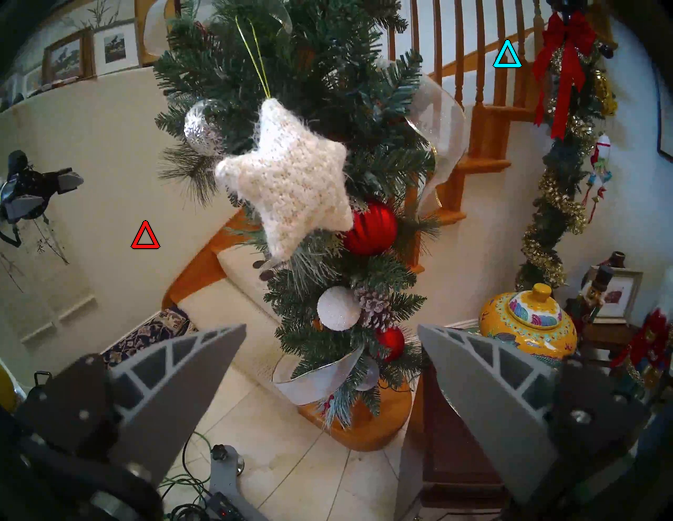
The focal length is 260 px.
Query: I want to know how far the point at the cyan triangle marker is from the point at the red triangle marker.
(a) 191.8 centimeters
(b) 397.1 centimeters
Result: a
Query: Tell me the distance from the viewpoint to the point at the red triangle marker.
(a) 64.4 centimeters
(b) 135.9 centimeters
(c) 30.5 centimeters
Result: b
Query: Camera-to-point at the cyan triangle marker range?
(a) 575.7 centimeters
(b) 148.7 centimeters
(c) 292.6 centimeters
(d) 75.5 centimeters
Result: d
